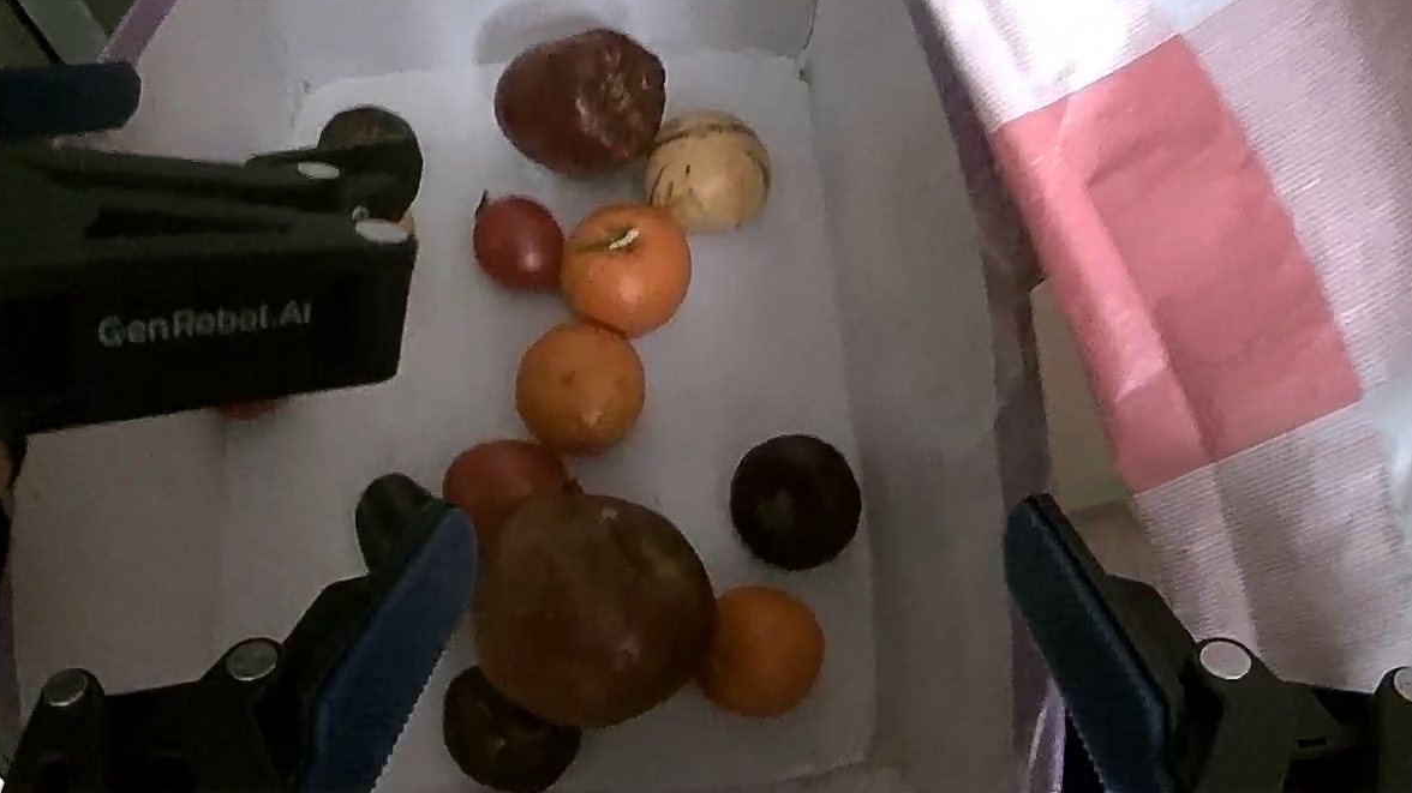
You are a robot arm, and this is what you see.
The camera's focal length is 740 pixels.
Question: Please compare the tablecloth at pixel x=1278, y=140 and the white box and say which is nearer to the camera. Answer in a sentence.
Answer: Out of the tablecloth and the white box, closest to the camera is the tablecloth.

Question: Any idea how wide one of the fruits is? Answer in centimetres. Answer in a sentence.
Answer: A gripper closing on one of the fruits needs an opening of about 4.1 centimeters.

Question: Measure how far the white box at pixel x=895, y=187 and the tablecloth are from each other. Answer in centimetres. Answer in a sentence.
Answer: The tablecloth lies at a distance from the white box of about 14.7 centimeters.

